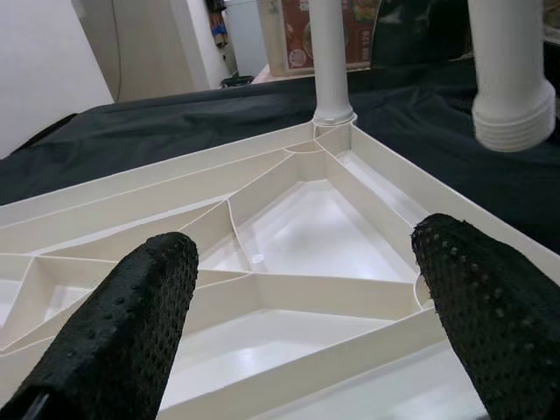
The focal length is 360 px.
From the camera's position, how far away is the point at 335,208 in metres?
0.302

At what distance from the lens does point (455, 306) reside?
0.080 metres

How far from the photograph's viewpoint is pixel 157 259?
0.259 feet

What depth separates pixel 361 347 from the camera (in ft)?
0.531

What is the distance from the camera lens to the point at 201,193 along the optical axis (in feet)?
1.128

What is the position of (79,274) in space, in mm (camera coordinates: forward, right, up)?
(259, -150, -47)

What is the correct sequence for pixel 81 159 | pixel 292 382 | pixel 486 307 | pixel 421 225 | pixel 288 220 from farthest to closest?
1. pixel 81 159
2. pixel 288 220
3. pixel 292 382
4. pixel 421 225
5. pixel 486 307

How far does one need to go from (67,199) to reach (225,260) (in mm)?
199

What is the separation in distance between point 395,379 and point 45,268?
0.818 ft

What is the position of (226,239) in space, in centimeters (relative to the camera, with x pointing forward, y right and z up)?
(28.6, -4.6, -2.3)

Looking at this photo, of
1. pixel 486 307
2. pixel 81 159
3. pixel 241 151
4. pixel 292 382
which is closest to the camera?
pixel 486 307

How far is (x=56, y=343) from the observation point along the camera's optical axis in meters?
0.059

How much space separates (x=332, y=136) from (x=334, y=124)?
0.019 meters

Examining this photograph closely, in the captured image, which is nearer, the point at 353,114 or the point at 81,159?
the point at 353,114

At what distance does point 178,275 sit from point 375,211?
0.203m

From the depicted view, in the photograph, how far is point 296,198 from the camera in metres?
0.325

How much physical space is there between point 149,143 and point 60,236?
230mm

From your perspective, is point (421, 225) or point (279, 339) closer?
point (421, 225)

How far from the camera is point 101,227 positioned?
0.333m

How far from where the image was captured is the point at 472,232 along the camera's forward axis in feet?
0.277

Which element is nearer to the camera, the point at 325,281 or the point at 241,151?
the point at 325,281

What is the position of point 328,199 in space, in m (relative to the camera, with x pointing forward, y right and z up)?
(0.316, 0.041, 0.009)
